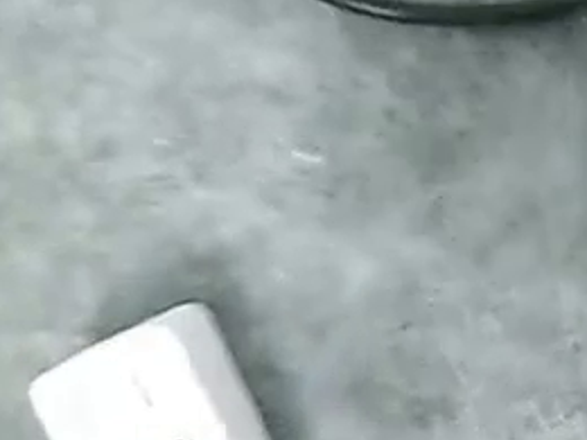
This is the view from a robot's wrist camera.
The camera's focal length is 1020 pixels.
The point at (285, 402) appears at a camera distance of 192 millimetres.
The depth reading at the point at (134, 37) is 190 millimetres.
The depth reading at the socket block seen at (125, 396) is 171 millimetres.
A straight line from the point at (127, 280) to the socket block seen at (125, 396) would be 32 millimetres long.
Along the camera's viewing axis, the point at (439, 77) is 176 millimetres out.
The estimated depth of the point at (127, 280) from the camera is 198 millimetres.
